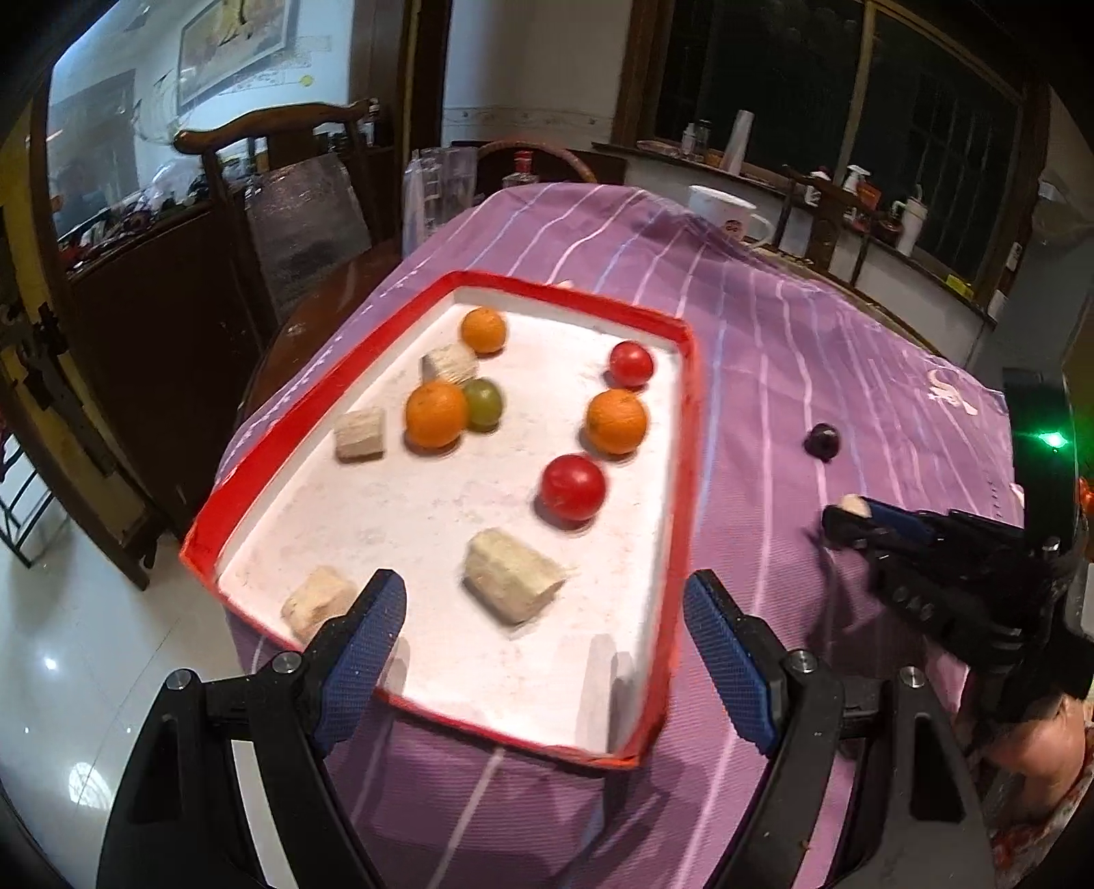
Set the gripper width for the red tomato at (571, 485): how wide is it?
approx. 0.030 meters

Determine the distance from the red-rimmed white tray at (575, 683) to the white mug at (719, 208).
approx. 0.598 meters

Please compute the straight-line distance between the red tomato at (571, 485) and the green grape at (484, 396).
approx. 0.077 meters

